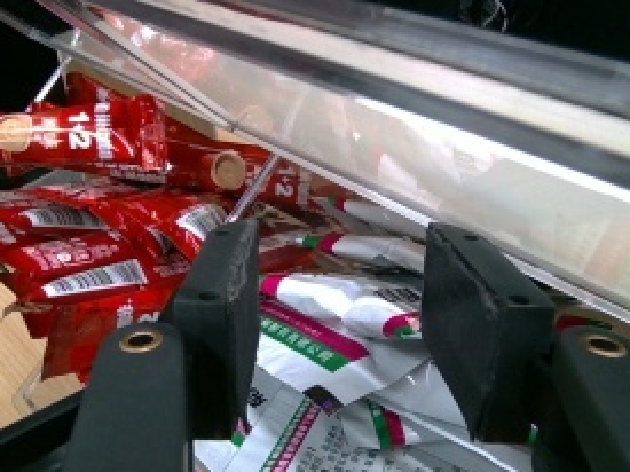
- Is the point at column 514, row 374 nearer the camera than the point at column 367, row 262, or is it the reverse?
- the point at column 514, row 374
- Compute the depth of the point at column 340, row 209 in camera coordinates.
- 178 millimeters
- Checking: how far is the point at column 621, row 37 from my camera right now?
- 1366 millimeters
- Find the depth of the point at column 175, row 285.
- 163 millimeters
- Estimate depth: the point at column 406, row 301.
- 136 millimeters
- Report the point-to-point distance between the point at column 340, row 209 and the point at column 367, row 262.
- 24 millimeters
